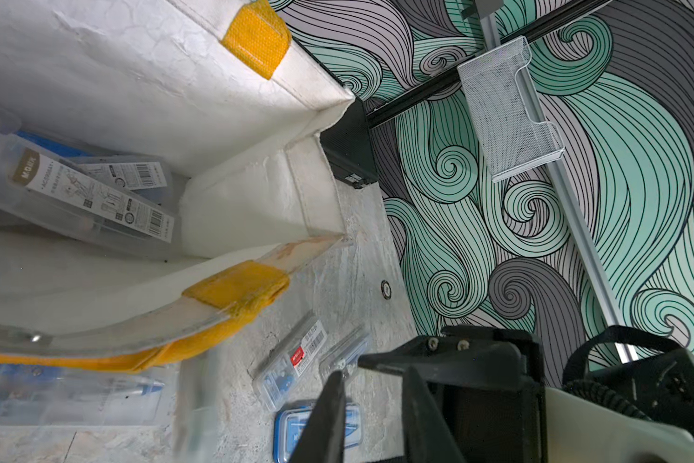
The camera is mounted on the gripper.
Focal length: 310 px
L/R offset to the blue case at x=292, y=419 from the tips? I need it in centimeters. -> 9.7 left
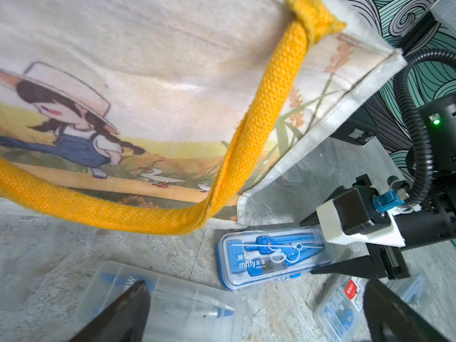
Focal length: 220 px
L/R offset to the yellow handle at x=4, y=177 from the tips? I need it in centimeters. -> 12.5 left
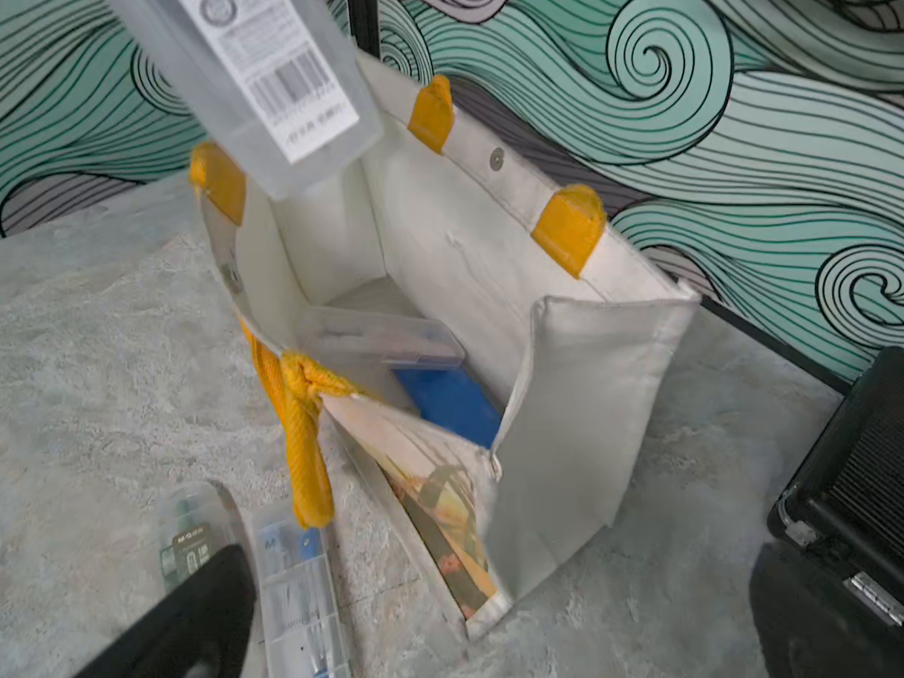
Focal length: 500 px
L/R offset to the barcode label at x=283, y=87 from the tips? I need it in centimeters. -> 6.1 left
